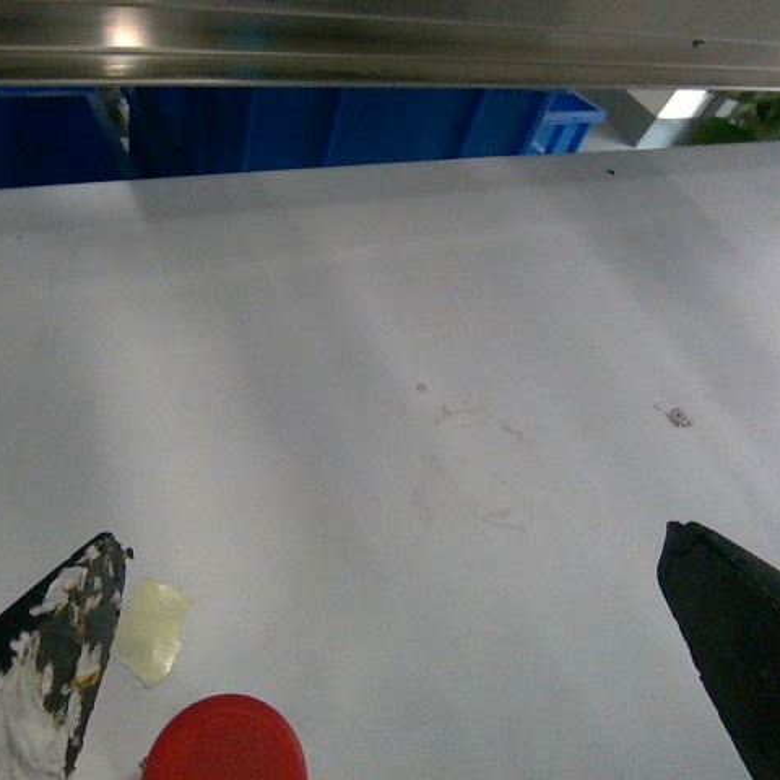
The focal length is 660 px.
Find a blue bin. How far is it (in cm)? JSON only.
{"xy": [189, 130], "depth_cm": 67.0}
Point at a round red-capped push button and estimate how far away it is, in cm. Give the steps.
Location: (228, 738)
Edge pixels: (158, 736), (296, 736)
Size in pixels = 296 - 158 = 138 px
True size ≈ 3.1 cm
Distance from the camera = focal length × true size / size in pixels = 660 × 3.1 / 138 = 14.8 cm
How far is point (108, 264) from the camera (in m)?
0.32
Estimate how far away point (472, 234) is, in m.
0.41
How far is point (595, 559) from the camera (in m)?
0.29
